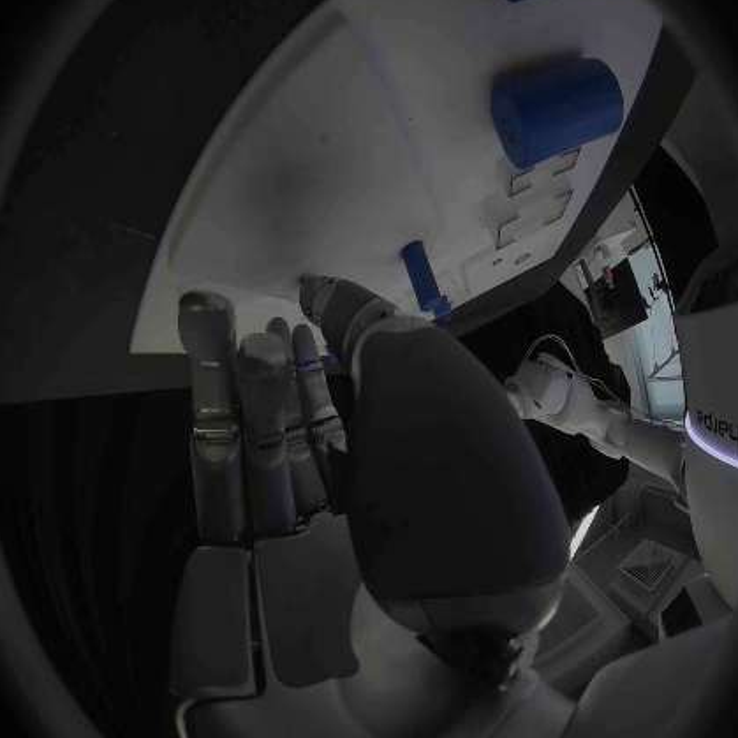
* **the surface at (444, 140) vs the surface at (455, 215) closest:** The surface at (444, 140)
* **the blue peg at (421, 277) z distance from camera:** 14.5 cm
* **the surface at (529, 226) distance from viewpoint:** 15.1 cm
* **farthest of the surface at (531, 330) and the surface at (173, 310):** The surface at (531, 330)
